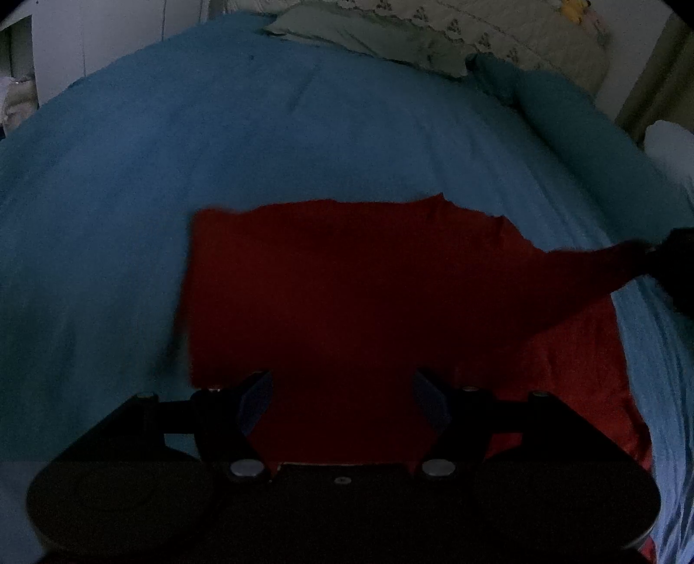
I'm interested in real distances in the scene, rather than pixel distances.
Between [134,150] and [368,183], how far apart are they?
27.0 cm

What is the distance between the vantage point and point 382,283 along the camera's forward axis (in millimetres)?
242

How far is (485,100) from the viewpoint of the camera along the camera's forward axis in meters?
0.811

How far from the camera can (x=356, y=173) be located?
334mm

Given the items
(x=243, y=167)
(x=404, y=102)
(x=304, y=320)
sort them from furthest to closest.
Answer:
(x=404, y=102) > (x=243, y=167) > (x=304, y=320)

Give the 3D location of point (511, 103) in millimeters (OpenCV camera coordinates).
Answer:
(587, -728, 900)

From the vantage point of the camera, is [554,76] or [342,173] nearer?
[342,173]

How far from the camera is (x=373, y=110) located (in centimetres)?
46.6

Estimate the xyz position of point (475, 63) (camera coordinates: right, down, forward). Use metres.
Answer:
(0.513, -0.976, 0.971)

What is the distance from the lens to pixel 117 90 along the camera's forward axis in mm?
359

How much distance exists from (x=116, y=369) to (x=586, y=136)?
102.3cm

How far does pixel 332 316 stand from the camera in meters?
0.216

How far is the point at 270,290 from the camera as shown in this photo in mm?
212

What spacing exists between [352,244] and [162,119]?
0.322 m

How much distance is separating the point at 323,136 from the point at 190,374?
0.326 metres

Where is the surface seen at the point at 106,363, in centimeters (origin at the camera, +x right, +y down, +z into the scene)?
(-15.1, 3.7, 15.8)

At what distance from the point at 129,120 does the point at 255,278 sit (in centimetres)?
34.2

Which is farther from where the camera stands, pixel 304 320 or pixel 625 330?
pixel 625 330

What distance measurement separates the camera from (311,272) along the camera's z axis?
0.750 feet

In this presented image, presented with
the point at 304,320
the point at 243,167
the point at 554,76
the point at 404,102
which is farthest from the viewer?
the point at 554,76

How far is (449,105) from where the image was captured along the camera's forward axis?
62.1cm

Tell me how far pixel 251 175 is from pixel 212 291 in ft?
0.485

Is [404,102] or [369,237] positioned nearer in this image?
[369,237]
